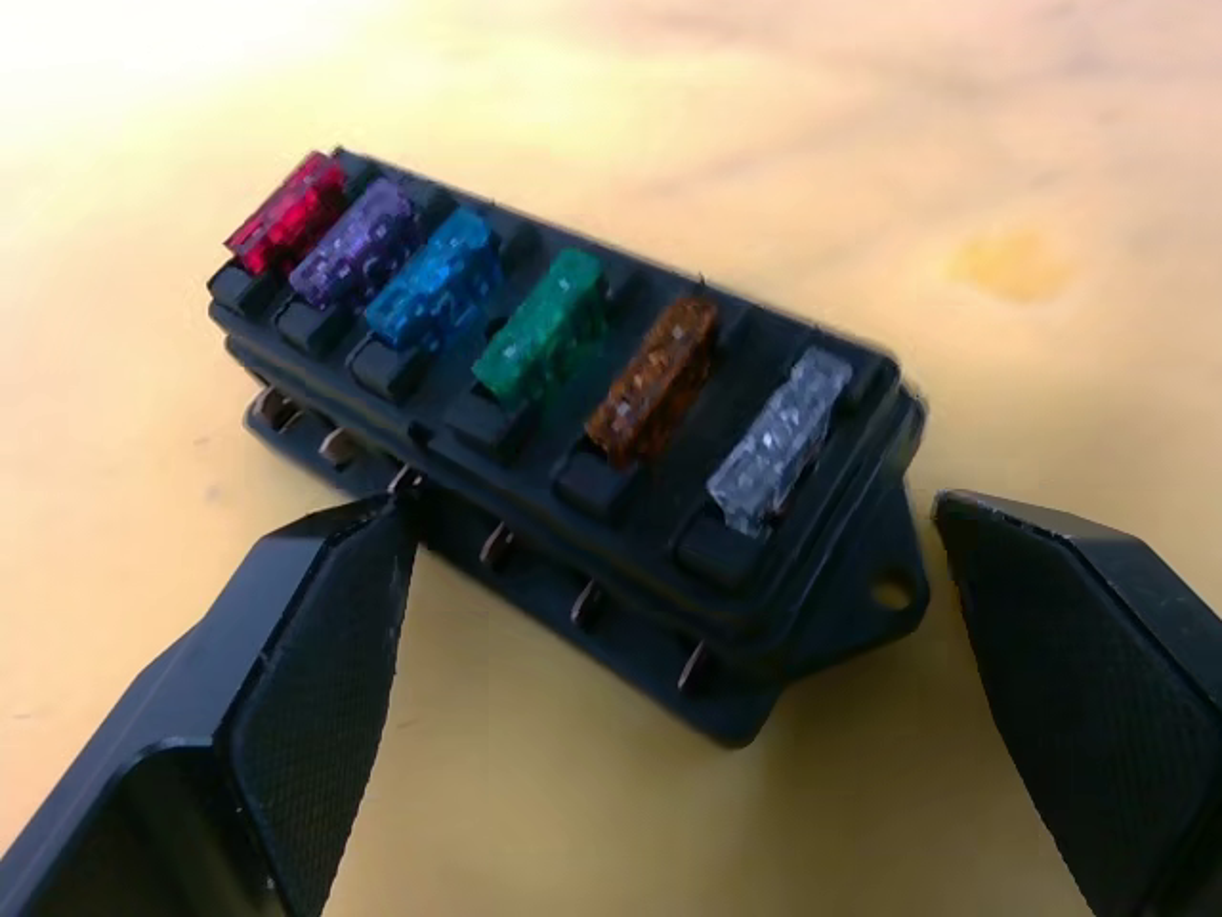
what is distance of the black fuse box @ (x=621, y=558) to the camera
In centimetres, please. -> 8.6
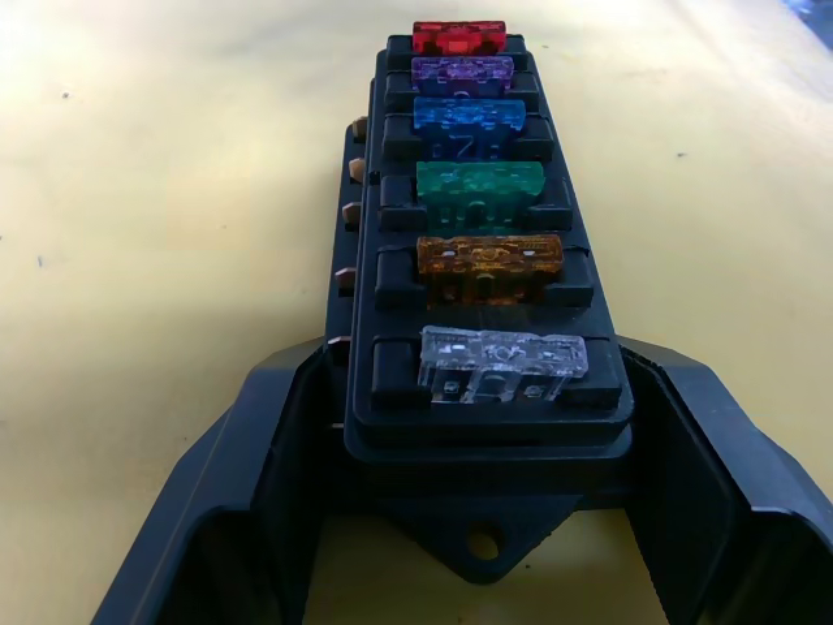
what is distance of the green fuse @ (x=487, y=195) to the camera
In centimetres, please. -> 9.0
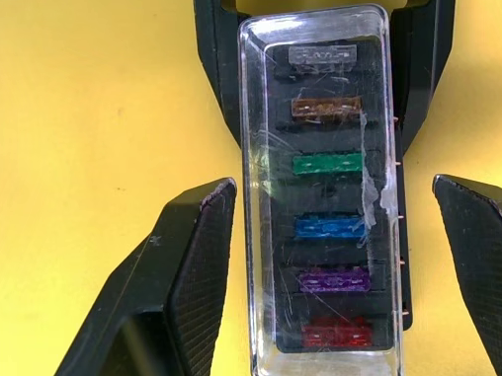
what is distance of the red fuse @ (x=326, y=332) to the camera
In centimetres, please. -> 10.7
